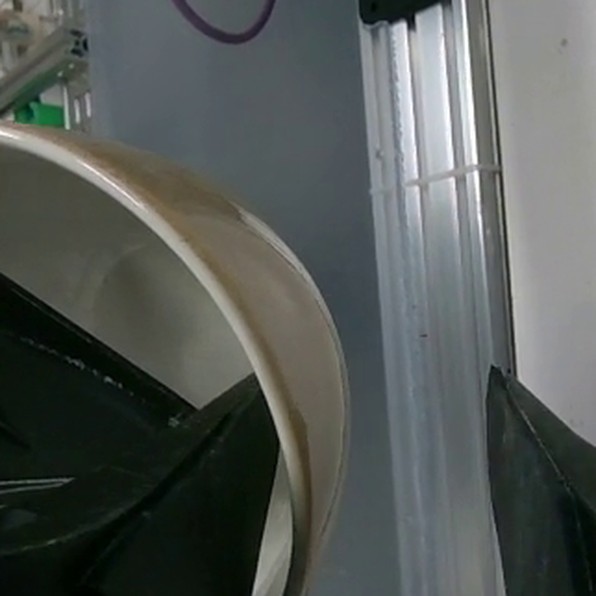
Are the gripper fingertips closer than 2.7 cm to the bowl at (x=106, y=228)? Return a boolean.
false
